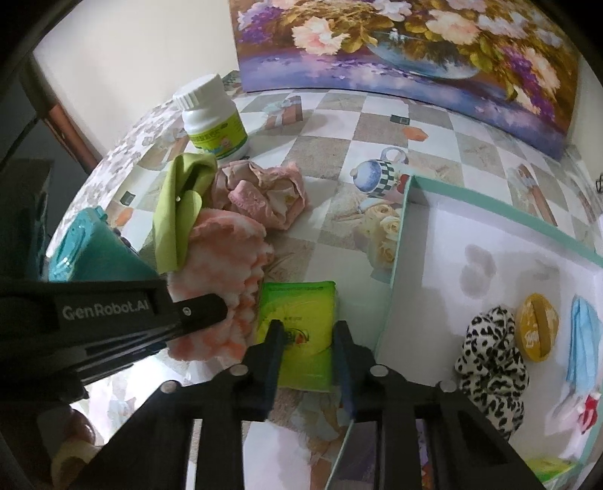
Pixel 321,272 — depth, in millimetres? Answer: Maybe 164 mm.
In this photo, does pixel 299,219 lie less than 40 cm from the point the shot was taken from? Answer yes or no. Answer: Yes.
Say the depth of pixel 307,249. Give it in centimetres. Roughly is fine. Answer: Pixel 307,249 sits about 17 cm away.
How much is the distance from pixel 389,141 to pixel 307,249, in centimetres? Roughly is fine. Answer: ~16 cm
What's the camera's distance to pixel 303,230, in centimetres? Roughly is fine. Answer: 18 cm or so.
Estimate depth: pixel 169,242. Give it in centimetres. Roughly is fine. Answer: I'd estimate 12 cm.
